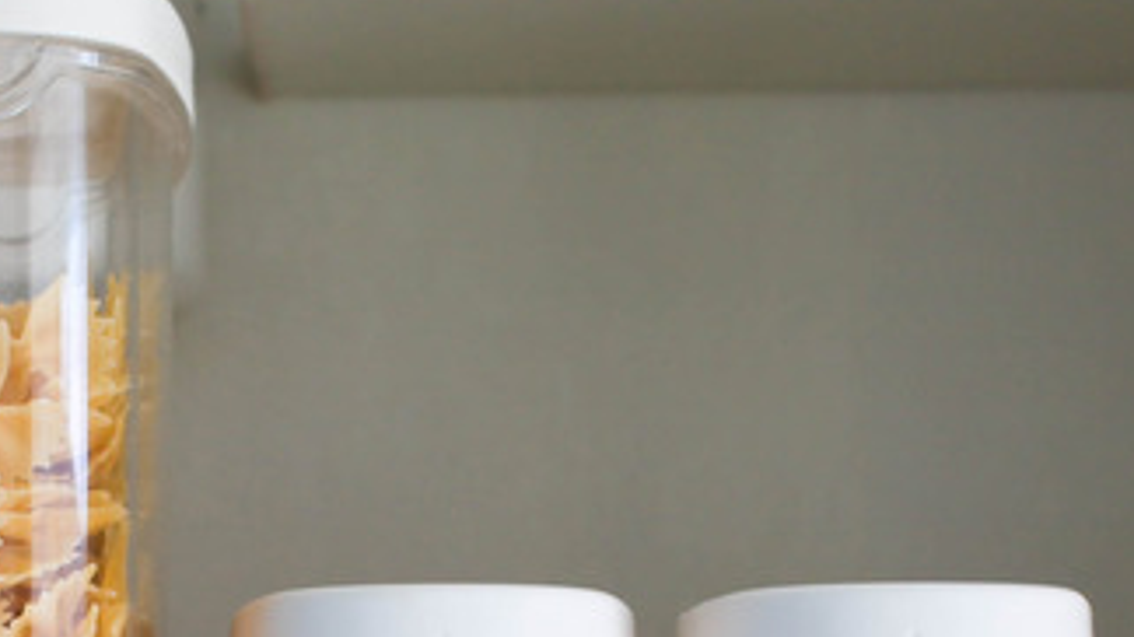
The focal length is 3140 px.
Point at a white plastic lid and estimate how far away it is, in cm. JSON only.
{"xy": [883, 631], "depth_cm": 73.5}
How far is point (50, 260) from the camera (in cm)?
75.1
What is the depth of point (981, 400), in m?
0.949
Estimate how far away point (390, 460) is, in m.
0.951
